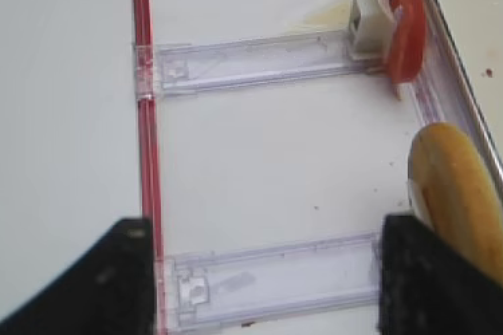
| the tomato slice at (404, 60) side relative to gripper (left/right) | right |
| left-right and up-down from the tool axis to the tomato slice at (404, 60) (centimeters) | 7.7 to the right and 3.4 down |
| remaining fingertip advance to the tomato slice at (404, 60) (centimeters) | 23.9 |
